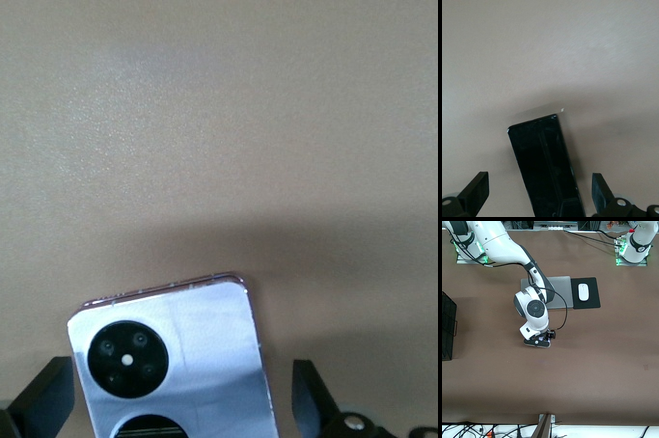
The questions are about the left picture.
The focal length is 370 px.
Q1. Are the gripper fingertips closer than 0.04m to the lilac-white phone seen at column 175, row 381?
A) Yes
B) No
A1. A

